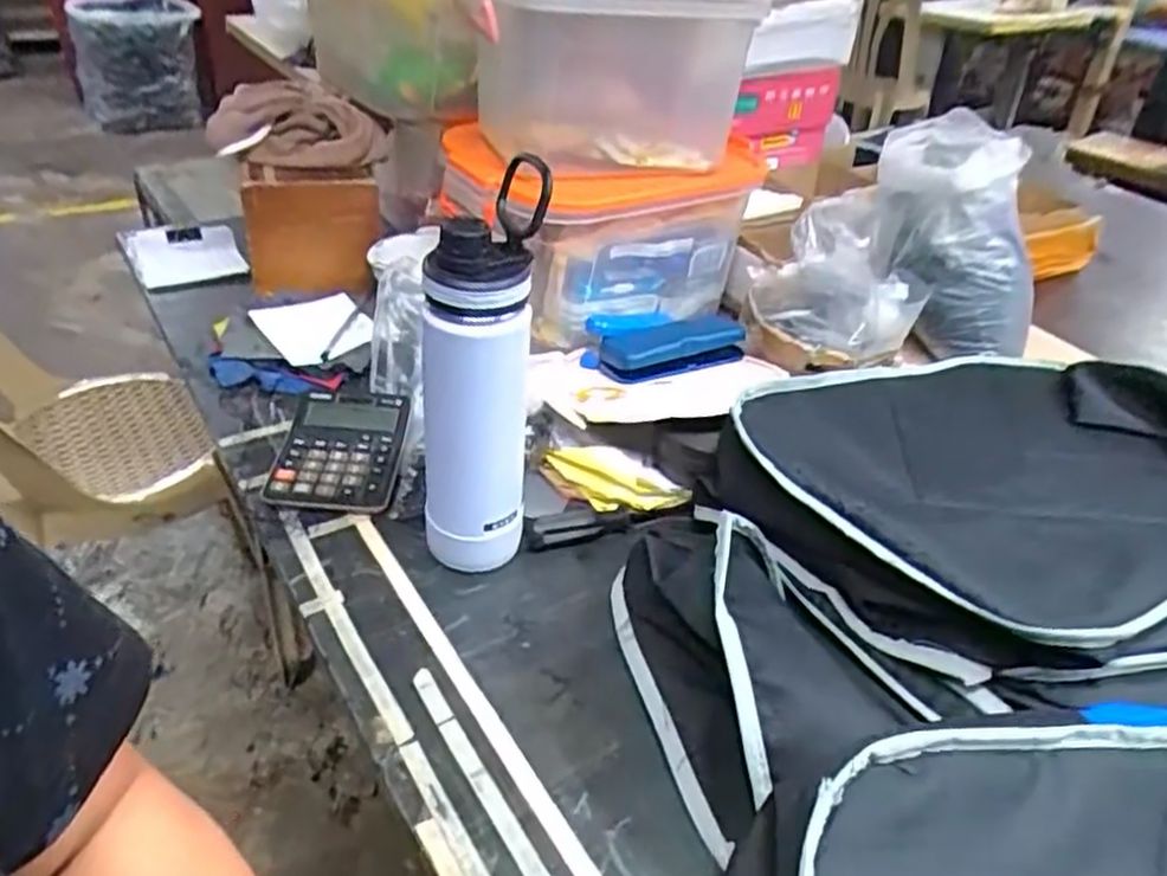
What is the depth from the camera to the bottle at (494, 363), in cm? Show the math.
Edges: (515, 155), (479, 573)
Real size parallel to the image plane ~ 29.7 cm
Apparent size = sqrt((515 - 479)**2 + (573 - 155)**2) = 420 px
Focal length ~ 830 px
Depth = focal length * real size / apparent size = 830 * 29.7 / 420 = 58.7 cm
